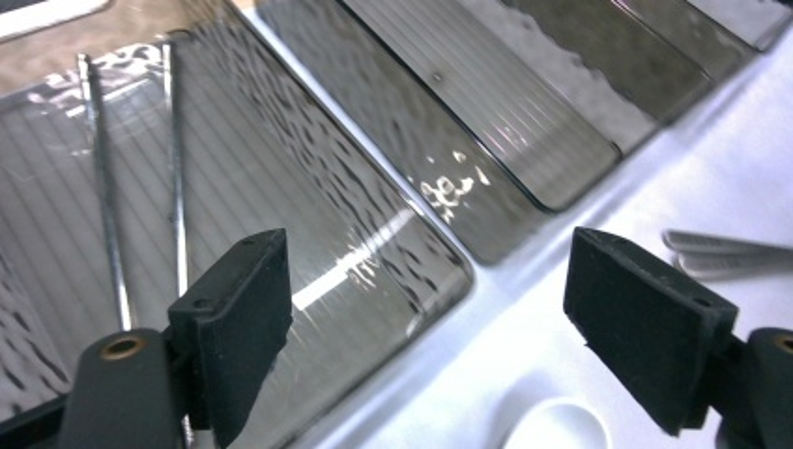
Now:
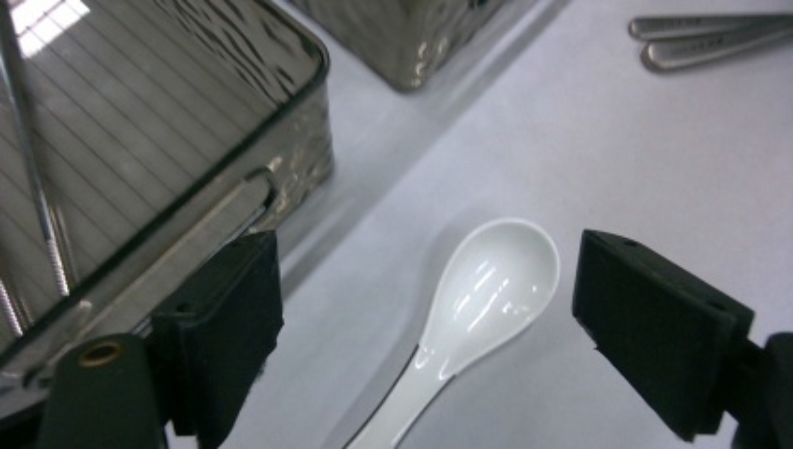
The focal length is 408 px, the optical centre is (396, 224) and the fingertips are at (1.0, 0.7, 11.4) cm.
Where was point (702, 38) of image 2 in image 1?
[722, 257]
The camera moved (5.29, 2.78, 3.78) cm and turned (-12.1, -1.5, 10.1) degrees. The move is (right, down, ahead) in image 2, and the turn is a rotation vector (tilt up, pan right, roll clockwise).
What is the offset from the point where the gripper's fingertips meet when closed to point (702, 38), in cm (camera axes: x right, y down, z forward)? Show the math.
Same point in image 1: (722, 257)
Lens distortion: small
Corrected for the turn = (722, 257) rotated by (12.1, 1.5, -10.1) degrees = (740, 109)
Parallax in y = 109 - 38 = 71 px
Pixels from centre = 109 - 224 = -115 px
Depth = (focal length * move down - pixels from centre * move ahead) / parallax = (408 * 2.78 - (-115) * 3.78) / 71 = (1134.24 - (-434.7)) / 71 = 1568.94 / 71 = 22.1 cm
Right of the camera: about 16.8 cm
Down from the camera: about -10.2 cm
From the fingertips = (right, down, depth) - fingertips = (16.8, -10.2, 22.1) - (1.0, 0.7, 11.4) = (15.8, -10.9, 10.7) cm
Between the fingers? no
